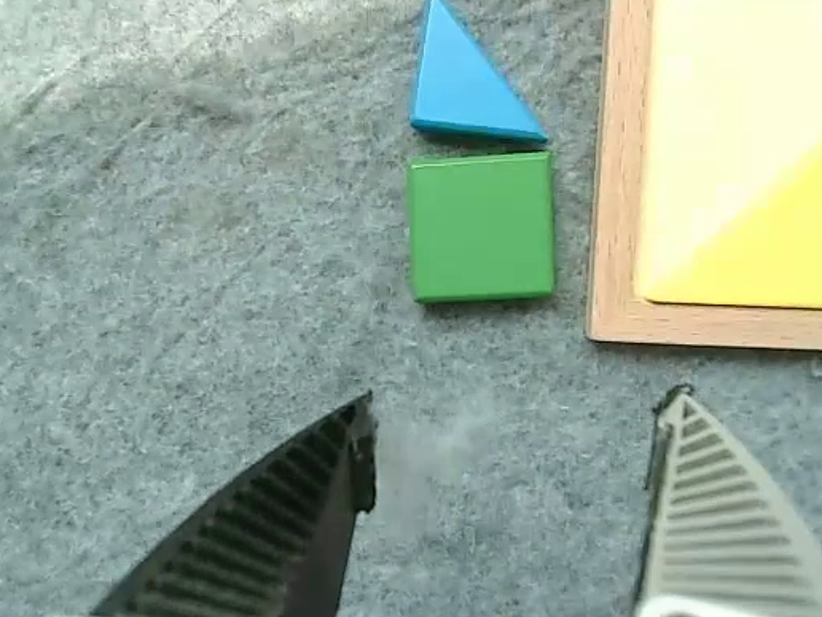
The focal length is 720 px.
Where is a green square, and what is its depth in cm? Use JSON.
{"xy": [480, 211], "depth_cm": 17.6}
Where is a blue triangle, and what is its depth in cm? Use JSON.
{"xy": [462, 96], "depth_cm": 17.5}
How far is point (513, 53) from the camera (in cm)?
18.1
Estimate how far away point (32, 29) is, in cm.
19.5
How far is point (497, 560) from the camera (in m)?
0.193
